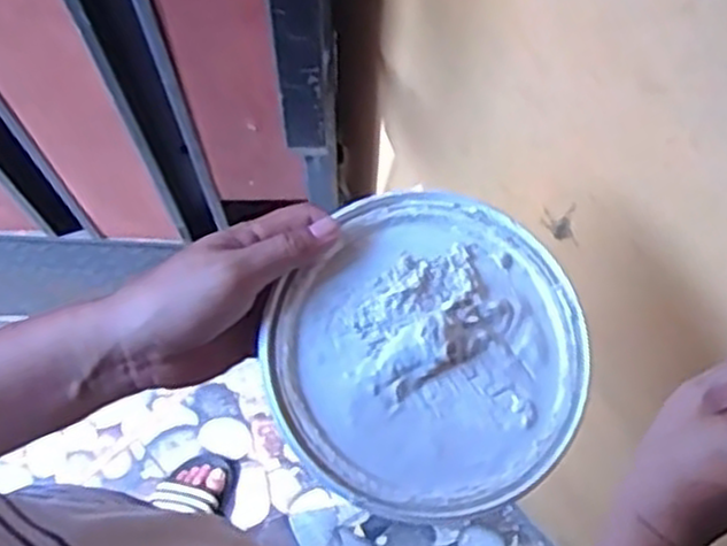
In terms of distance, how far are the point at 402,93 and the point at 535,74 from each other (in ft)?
0.701

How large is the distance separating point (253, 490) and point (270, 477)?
0.119 ft

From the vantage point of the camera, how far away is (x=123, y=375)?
47.1 cm

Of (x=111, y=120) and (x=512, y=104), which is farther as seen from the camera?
(x=111, y=120)

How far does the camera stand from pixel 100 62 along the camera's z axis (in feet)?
2.530

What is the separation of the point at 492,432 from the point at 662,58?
219 mm

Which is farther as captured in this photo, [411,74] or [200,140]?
[200,140]

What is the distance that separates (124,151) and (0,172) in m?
0.237

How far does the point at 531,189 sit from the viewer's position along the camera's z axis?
0.682 metres

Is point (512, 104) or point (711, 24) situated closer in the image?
point (711, 24)

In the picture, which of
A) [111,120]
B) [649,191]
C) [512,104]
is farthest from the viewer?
[111,120]

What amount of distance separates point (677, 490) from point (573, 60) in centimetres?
25.6

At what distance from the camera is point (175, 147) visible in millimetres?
939

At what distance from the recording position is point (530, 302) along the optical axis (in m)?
0.501

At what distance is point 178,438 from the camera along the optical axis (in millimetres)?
1576

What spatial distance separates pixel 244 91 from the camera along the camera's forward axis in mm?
794

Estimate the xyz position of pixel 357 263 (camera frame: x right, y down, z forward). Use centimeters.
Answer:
(-0.3, -0.5, 49.5)

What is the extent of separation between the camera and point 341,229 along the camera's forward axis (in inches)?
19.41

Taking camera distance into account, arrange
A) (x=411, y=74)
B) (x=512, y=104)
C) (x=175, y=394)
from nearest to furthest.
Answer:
(x=512, y=104) → (x=411, y=74) → (x=175, y=394)

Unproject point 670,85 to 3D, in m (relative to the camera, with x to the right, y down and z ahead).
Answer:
(0.162, -0.099, 0.452)

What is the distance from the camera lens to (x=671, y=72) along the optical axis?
0.446 meters

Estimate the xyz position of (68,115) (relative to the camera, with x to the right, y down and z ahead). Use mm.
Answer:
(-288, -154, 857)

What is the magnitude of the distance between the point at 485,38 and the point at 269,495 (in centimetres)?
110.8
